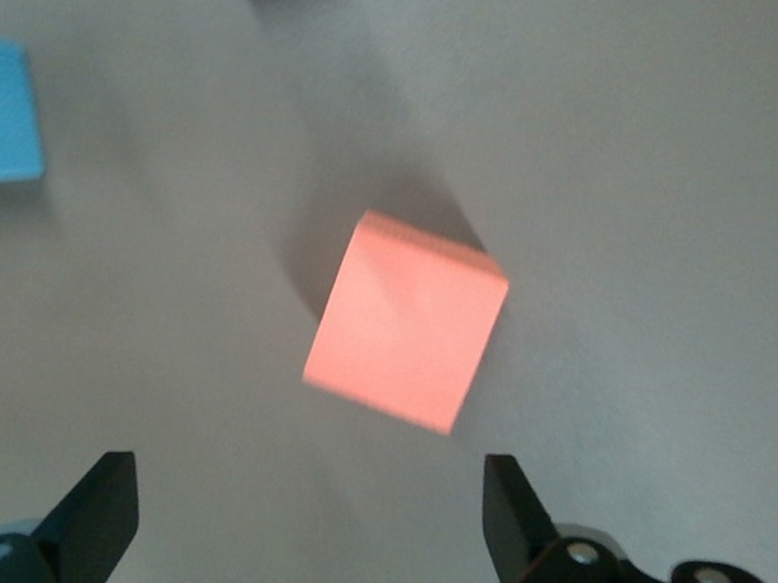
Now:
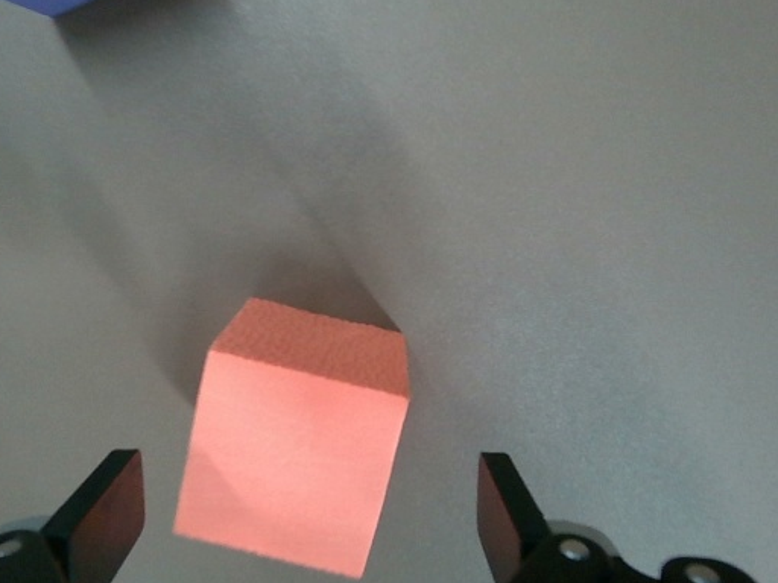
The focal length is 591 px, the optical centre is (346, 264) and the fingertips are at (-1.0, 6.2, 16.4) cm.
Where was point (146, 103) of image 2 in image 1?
[303, 40]
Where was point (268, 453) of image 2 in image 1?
[389, 317]
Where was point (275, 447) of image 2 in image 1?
[395, 313]
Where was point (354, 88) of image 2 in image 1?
[477, 45]
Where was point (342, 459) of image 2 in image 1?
[449, 327]
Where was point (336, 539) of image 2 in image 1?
[434, 395]
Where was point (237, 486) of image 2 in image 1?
[359, 343]
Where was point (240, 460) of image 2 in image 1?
[366, 321]
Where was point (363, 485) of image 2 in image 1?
[463, 350]
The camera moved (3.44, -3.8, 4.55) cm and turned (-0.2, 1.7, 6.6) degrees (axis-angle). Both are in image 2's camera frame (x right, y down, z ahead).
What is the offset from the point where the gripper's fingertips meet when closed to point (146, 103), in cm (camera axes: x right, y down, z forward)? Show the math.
Same point in image 1: (303, 40)
Lens distortion: small
Without the rotation = (303, 40) rotated by (0.2, -1.7, -6.6) degrees = (260, 44)
Shift in x = 260 - 146 = 114 px
Pixels from centre = 260 - 346 = -86 px
Depth = (focal length * move right - pixels from centre * move ahead) / shift = (591 * 3.44 - (-86) * 4.55) / 114 = (2033.04 - (-391.3)) / 114 = 2424.34 / 114 = 21.3 cm
Right of the camera = (x - centre x) * depth / focal length = (146 - 346) * 21.3 / 591 = -7.2 cm
Down from the camera = (y - centre y) * depth / focal length = (103 - 264) * 21.3 / 591 = -5.8 cm
From the fingertips = (right, down, depth) - fingertips = (-7.2, -5.8, 21.3) - (-1.0, 6.2, 16.4) = (-6.2, -12.0, 4.9) cm
Between the fingers? no
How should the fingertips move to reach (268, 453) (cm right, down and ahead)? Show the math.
Same point in image 1: (389, 317)
Lens distortion: small
Without the rotation = (389, 317) rotated by (0.2, -1.7, -6.6) degrees = (377, 311)
Shift in y = 311 - 453 = -142 px
Pixels from centre = 311 - 264 = 47 px
Depth = (focal length * move down - pixels from centre * move ahead) / shift = (591 * (-3.8) - 47 * 4.55) / (-142) = (-2245.8 - 213.85) / (-142) = -2459.65 / (-142) = 17.3 cm
Right of the camera = (x - centre x) * depth / focal length = (268 - 346) * 17.3 / 591 = -2.3 cm
Down from the camera = (y - centre y) * depth / focal length = (453 - 264) * 17.3 / 591 = 5.5 cm
From the fingertips = (right, down, depth) - fingertips = (-2.3, 5.5, 17.3) - (-1.0, 6.2, 16.4) = (-1.3, -0.7, 0.9) cm
Between the fingers? maybe
